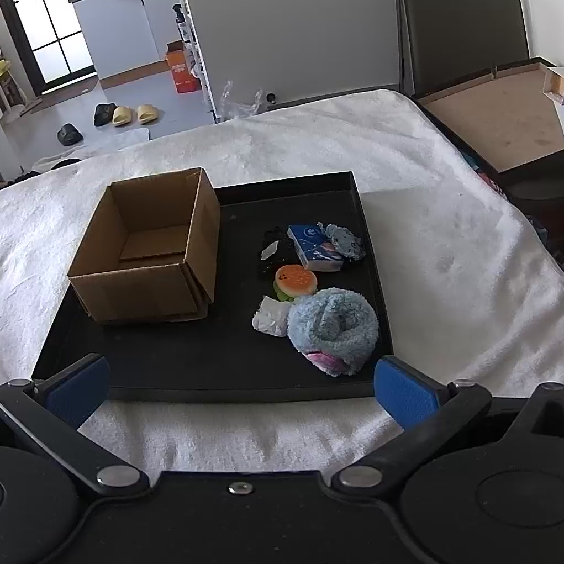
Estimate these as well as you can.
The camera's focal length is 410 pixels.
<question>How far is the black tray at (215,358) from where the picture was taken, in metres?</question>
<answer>0.422</answer>
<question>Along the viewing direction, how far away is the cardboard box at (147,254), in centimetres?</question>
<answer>54.6</answer>
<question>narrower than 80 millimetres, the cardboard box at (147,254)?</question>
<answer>No</answer>
